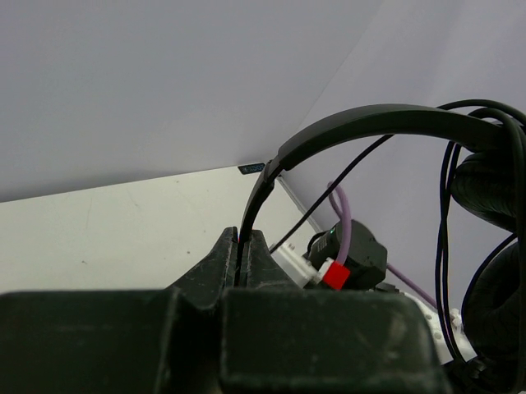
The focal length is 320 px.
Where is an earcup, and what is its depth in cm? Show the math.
Location: (490, 305)
Edges: (490, 263), (490, 358)
Span in the image = 358 − 263 = 95 px
True span ≈ 4.4 cm
Depth = focal length × true span / span in the image = 320 × 4.4 / 95 = 14.8 cm
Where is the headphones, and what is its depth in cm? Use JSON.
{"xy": [486, 184], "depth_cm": 12.1}
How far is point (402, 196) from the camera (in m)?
0.806
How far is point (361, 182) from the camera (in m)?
0.880
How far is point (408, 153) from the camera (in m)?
0.774
